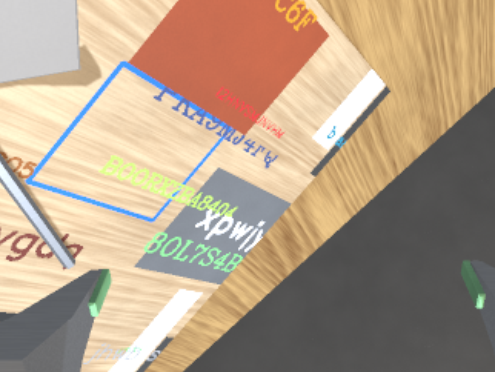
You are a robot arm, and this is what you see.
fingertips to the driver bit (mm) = 96
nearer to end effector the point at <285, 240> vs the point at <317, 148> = point at <317, 148>
